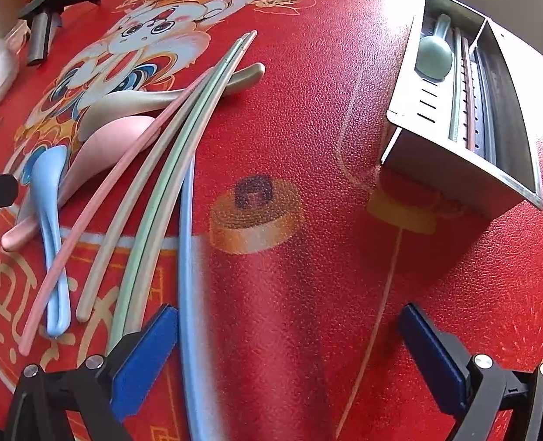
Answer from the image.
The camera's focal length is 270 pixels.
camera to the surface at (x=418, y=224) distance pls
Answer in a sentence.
The camera is 4.9 inches from the surface at (x=418, y=224).

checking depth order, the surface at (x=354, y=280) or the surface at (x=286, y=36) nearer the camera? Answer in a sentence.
The surface at (x=354, y=280) is closer to the camera.

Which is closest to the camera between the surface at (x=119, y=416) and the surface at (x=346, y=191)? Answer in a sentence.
It's the surface at (x=119, y=416).

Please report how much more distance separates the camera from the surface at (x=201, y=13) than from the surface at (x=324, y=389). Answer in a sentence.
It's 5.0 inches farther away.

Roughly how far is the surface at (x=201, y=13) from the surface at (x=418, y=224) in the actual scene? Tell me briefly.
Close to 11.8 inches.

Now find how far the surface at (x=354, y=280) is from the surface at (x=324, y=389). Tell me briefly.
About 2.1 inches, straight-line.

